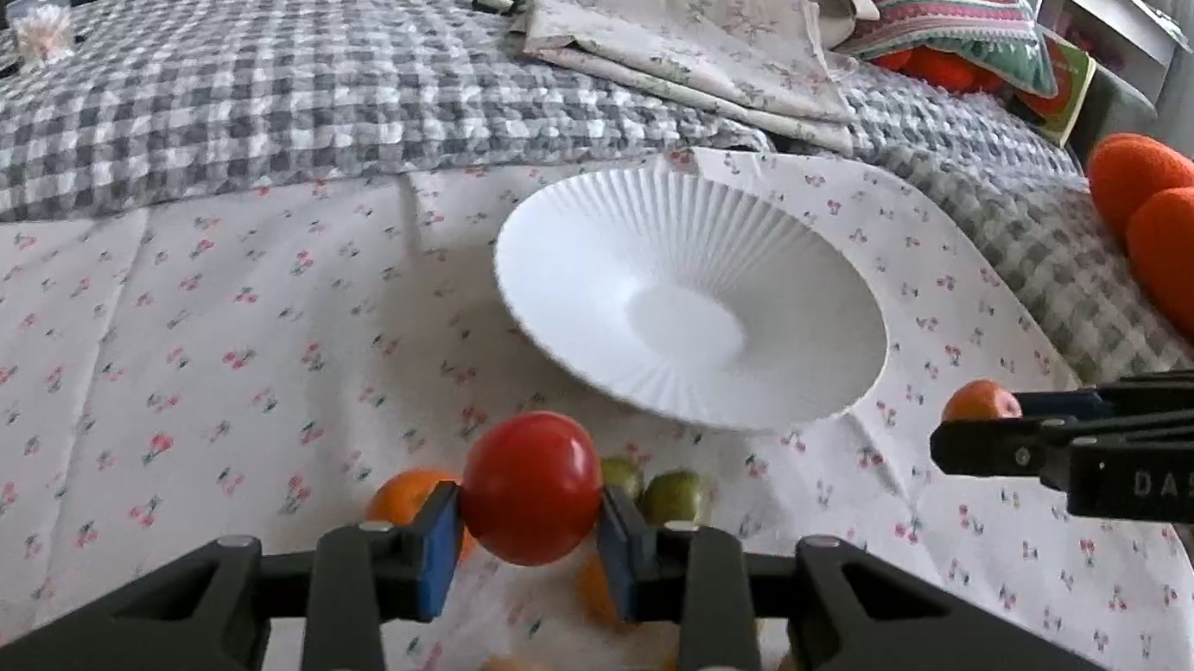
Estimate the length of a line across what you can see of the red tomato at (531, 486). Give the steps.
Real size ≈ 3.6 cm
Opposite edges: (510, 563), (553, 413)
Apparent size = √((553 − 510)² + (563 − 413)²) = 156 px
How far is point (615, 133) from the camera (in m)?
0.469
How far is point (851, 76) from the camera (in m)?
0.596
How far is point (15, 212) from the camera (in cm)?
36.0
